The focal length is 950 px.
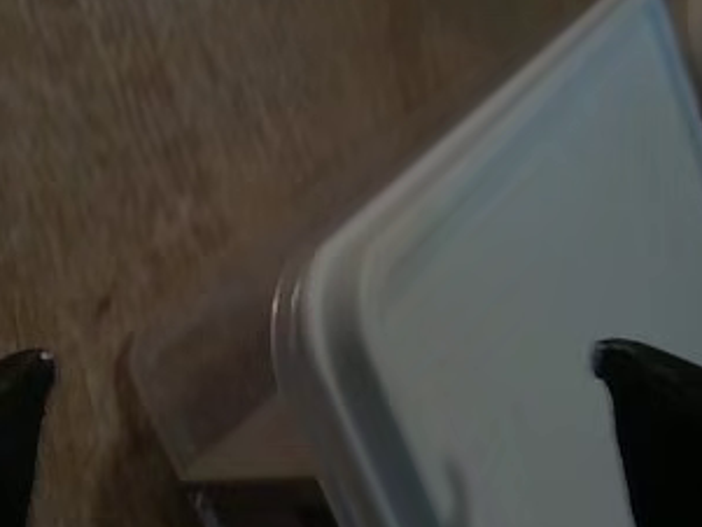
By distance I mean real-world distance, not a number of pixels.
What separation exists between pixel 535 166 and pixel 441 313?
46 mm

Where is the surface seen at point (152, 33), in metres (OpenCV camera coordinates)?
(-0.036, -0.042, 0.167)

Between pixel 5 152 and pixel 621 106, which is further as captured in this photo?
pixel 621 106

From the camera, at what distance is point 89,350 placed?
14.5 centimetres

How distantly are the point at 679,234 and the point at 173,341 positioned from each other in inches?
4.73

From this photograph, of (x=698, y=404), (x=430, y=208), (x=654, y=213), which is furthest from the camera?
(x=654, y=213)

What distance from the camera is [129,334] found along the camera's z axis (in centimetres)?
15.2

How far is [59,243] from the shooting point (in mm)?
141

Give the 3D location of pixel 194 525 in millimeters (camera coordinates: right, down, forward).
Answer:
(-26, 43, 157)

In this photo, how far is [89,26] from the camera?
154mm

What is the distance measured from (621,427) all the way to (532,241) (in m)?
0.051

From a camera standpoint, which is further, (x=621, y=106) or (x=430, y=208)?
(x=621, y=106)

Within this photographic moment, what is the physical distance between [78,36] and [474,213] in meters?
0.070

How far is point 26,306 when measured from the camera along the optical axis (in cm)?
13.6

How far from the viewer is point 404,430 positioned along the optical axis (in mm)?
119

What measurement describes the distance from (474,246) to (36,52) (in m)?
0.073

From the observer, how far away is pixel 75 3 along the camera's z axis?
0.500 ft

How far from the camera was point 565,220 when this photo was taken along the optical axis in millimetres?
168

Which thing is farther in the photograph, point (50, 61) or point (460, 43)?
point (460, 43)

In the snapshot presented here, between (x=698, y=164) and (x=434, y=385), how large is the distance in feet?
0.472

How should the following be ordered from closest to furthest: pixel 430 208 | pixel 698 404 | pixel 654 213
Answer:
1. pixel 698 404
2. pixel 430 208
3. pixel 654 213

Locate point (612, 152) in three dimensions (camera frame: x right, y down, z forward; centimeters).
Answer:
(5.3, -2.3, 19.9)

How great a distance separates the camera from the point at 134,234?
0.508ft
